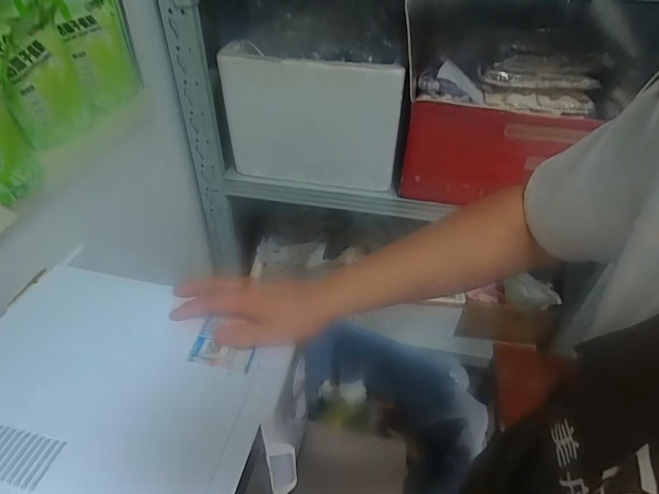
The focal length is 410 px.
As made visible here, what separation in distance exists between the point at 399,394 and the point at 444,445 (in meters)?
0.18

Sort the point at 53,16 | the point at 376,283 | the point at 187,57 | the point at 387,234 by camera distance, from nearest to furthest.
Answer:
1. the point at 376,283
2. the point at 53,16
3. the point at 187,57
4. the point at 387,234

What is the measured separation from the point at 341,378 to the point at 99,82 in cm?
94.2

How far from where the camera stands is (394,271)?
45.1 centimetres

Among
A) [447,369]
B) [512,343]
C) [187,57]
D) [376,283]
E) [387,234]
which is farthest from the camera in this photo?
[387,234]

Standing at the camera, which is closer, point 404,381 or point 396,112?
point 396,112

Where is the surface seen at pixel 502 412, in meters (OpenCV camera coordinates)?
(0.557, 0.534, 1.333)

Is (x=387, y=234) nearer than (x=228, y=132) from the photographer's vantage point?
No

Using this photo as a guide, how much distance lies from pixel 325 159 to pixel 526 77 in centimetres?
49.6

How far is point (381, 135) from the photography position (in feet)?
3.30

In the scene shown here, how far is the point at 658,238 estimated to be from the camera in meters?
0.27

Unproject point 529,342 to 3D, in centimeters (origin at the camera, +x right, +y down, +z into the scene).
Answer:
(64.9, 31.1, 134.9)

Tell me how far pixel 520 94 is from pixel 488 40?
0.794 ft

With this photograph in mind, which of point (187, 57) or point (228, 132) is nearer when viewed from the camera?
point (187, 57)

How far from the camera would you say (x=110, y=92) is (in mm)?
791

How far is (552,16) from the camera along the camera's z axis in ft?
3.31

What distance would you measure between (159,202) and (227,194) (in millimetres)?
185

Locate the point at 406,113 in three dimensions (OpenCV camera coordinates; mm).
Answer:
(178, -311, 963)

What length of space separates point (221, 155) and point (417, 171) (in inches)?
20.65

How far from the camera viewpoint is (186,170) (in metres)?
1.11

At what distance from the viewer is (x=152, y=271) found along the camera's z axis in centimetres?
124.1

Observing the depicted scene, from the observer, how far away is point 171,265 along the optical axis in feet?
4.14

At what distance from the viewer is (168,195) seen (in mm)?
1136
